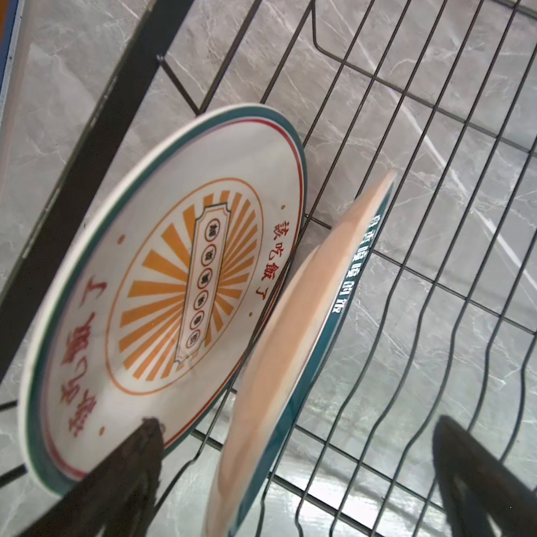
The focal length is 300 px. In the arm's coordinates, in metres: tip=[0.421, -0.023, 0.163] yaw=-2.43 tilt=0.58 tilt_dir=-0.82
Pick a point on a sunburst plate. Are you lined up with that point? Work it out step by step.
Sunburst plate: pixel (159, 287)
Spot straight below the gripper: (300, 354)
Error right in the picture: about -0.059 m
Error up in the picture: about 0.044 m
Picture right, in the arm's axes = (cos(yaw), sin(yaw)) = (cos(-2.43), sin(-2.43)) = (-0.757, -0.653)
Picture up, in the arm's axes = (-sin(yaw), cos(yaw)) = (0.653, -0.757)
Move = error right * picture right + error up * picture up = -0.059 * (-0.757, -0.653) + 0.044 * (0.653, -0.757) = (0.073, 0.005) m
Target = tip + move = (0.421, -0.023) + (0.073, 0.005) = (0.494, -0.018) m
Distance to move = sqrt(0.073^2 + 0.005^2) = 0.073 m
Lined up (within 0.02 m)? 0.073 >= 0.02, so no
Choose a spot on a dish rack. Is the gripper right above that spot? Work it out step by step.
Dish rack: pixel (49, 233)
Spot straight below the gripper: (300, 354)
Error right in the picture: about -0.080 m
Error up in the picture: about 0.059 m
Picture right, in the arm's axes = (cos(yaw), sin(yaw)) = (cos(-2.43), sin(-2.43)) = (-0.757, -0.653)
Picture up, in the arm's axes = (-sin(yaw), cos(yaw)) = (0.653, -0.757)
Move = error right * picture right + error up * picture up = -0.080 * (-0.757, -0.653) + 0.059 * (0.653, -0.757) = (0.099, 0.008) m
Target = tip + move = (0.421, -0.023) + (0.099, 0.008) = (0.520, -0.015) m
Distance to move = sqrt(0.099^2 + 0.008^2) = 0.099 m
Lined up (within 0.02 m)? 0.099 >= 0.02, so no
